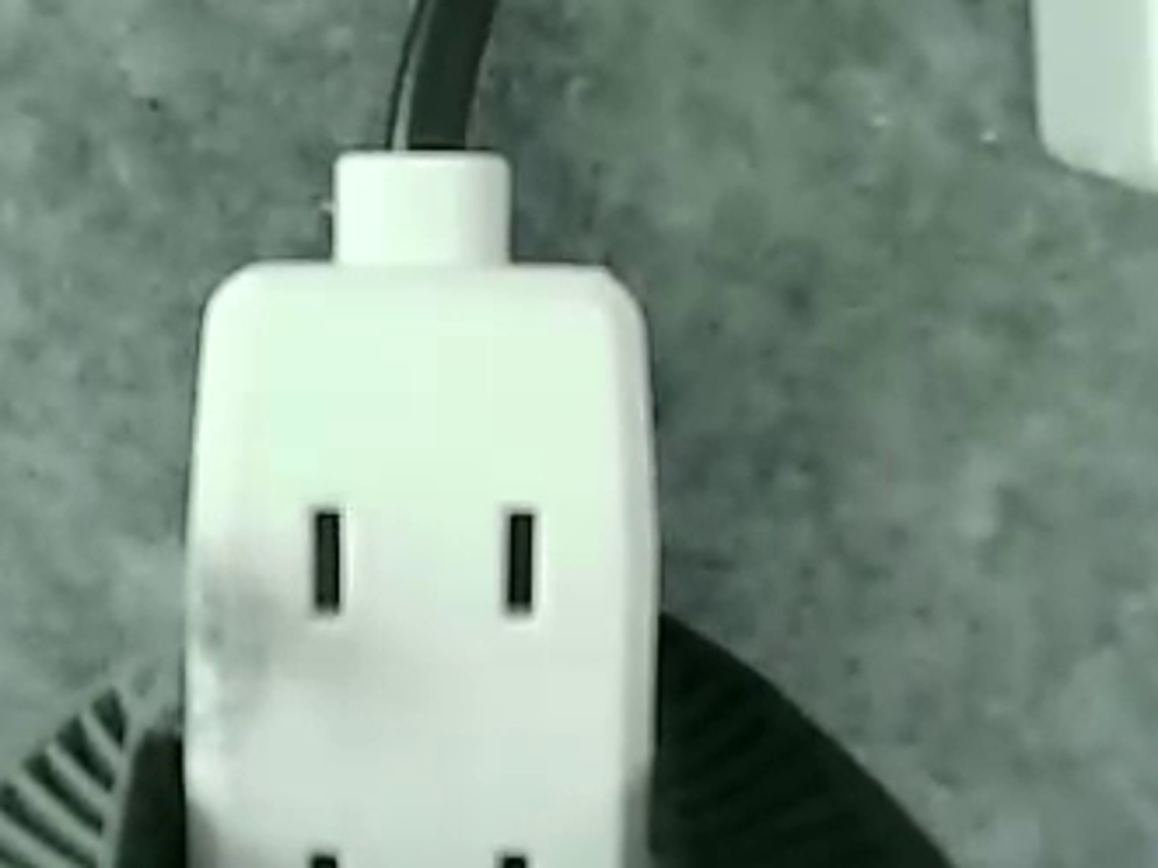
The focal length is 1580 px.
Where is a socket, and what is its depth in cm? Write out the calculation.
Pixel: (421, 463)
Opposite edges: (187, 595), (652, 595)
Span in pixels = 652 − 187 = 465 px
Actual span ≈ 2.9 cm
Depth = focal length × actual span / span in pixels = 1580 × 2.9 / 465 = 9.9 cm
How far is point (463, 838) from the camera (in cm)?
9.7
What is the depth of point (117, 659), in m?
0.12
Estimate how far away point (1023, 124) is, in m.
0.12
